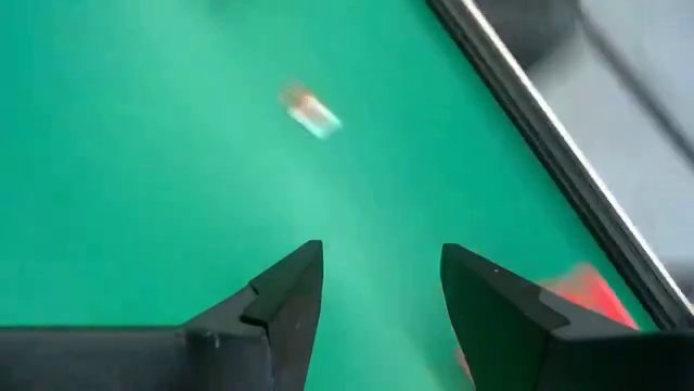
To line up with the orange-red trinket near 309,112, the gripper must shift left.
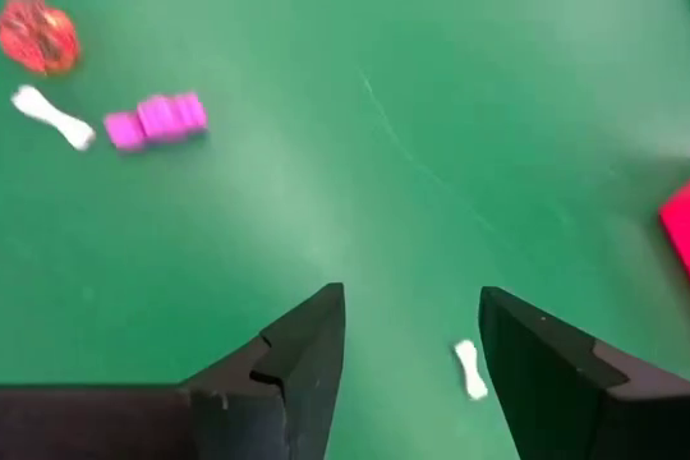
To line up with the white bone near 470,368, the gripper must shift right.
